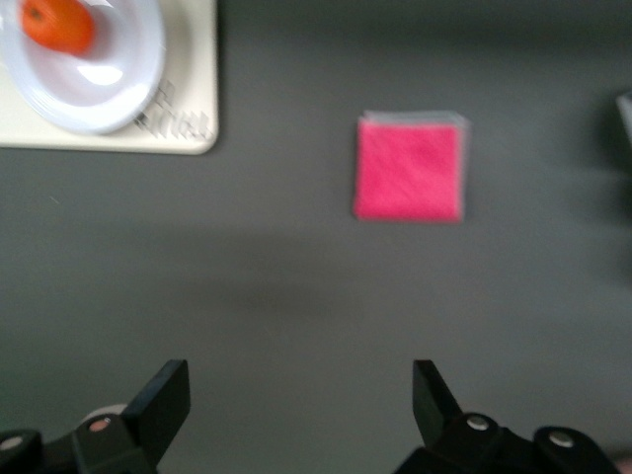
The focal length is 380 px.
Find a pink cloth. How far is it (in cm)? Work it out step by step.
Location: (410, 168)
Opposite edges: (357, 164), (466, 168)
Size in the image = √((466 - 357)² + (168 - 164)²) = 109 px
Actual size ≈ 13.0 cm
Distance = focal length · actual size / size in the image = 380 · 13.0 / 109 = 45.3 cm
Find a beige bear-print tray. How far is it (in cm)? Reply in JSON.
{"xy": [119, 133], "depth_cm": 50.5}
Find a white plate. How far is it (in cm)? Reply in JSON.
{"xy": [109, 78], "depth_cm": 49.3}
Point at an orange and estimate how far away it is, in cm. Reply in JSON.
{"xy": [60, 25], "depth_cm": 43.2}
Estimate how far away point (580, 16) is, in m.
0.403
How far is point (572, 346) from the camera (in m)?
0.472
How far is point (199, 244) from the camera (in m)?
0.519
